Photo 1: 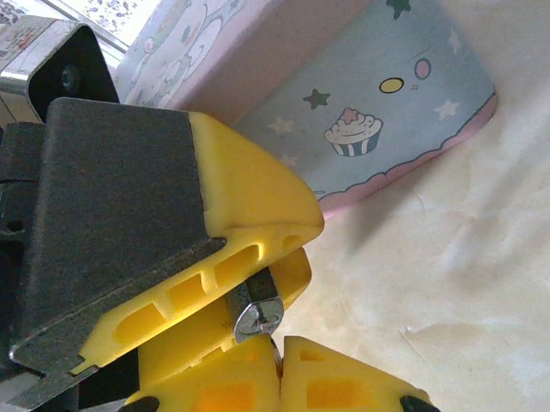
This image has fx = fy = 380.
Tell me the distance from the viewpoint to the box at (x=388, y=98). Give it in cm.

10.7

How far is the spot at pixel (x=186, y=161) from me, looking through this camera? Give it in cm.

7.9

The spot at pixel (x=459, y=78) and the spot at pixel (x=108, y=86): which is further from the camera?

spot at pixel (x=108, y=86)

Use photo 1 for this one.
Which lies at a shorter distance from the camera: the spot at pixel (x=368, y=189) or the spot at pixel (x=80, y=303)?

spot at pixel (x=80, y=303)

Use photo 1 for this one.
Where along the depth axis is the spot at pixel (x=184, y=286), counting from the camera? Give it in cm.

7.3

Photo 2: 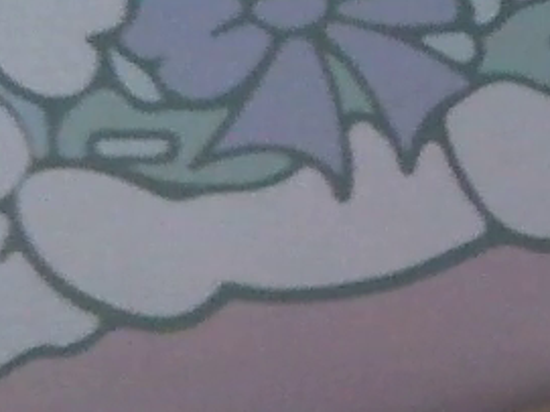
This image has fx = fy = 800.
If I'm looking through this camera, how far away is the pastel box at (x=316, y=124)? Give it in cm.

4.8

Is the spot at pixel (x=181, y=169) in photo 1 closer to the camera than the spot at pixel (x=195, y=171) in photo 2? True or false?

false

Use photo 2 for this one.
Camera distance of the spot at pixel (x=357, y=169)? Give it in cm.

4.7

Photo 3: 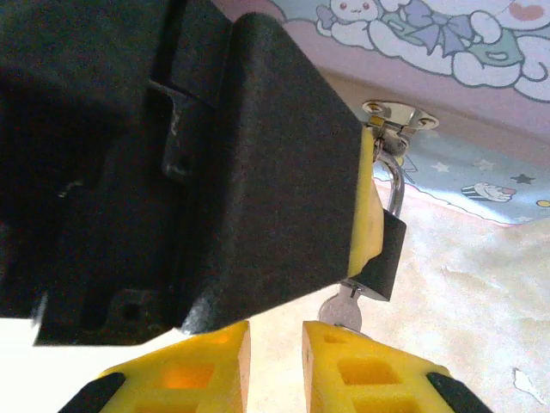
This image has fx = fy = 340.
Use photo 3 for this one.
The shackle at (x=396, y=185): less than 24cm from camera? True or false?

true

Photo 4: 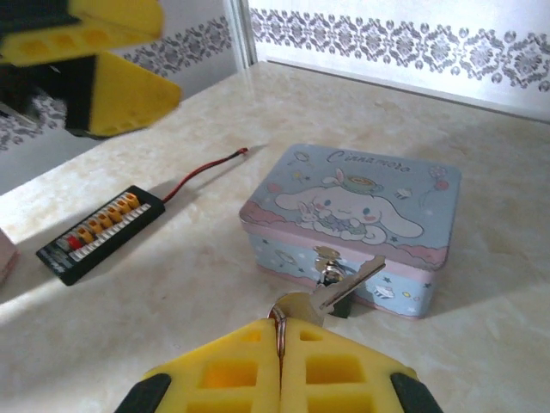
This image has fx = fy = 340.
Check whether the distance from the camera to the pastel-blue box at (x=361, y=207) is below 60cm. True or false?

true

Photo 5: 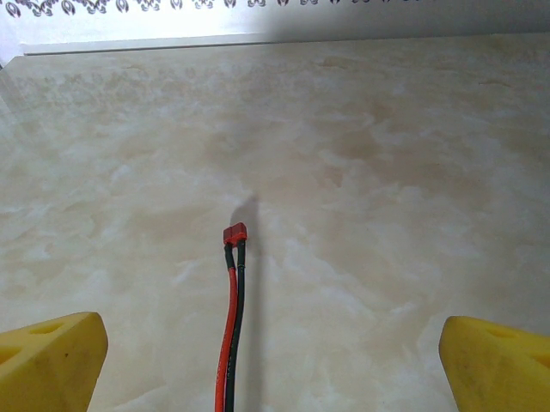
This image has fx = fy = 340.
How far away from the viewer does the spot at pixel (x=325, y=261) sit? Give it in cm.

19.3

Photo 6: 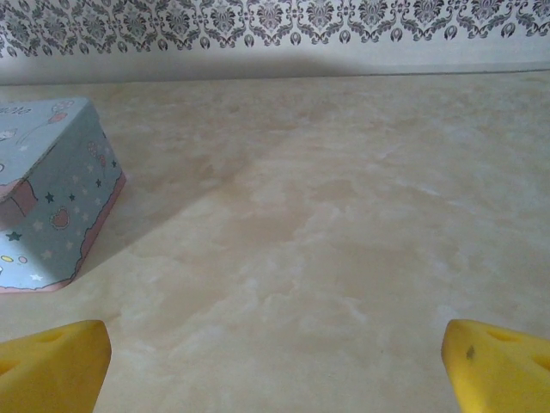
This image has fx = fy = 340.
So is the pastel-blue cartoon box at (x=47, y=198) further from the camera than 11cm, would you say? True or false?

true

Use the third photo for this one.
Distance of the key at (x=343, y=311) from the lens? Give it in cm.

11.0

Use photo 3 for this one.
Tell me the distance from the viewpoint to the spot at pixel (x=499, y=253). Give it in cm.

15.6

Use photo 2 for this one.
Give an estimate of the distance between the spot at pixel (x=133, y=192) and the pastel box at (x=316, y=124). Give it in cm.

1.1

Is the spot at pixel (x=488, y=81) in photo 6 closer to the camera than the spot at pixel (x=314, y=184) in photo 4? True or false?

false

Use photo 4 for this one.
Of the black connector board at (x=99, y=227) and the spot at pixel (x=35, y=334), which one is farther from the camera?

black connector board at (x=99, y=227)

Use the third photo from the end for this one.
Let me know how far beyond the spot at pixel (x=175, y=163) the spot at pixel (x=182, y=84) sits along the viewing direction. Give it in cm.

22.8

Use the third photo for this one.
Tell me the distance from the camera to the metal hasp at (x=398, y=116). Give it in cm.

10.8

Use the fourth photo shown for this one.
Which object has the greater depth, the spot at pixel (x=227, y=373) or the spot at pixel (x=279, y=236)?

spot at pixel (x=279, y=236)

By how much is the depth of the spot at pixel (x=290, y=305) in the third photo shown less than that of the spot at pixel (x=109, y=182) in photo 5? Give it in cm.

9.1

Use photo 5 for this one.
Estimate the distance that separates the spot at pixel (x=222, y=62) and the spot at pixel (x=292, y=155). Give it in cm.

17.6

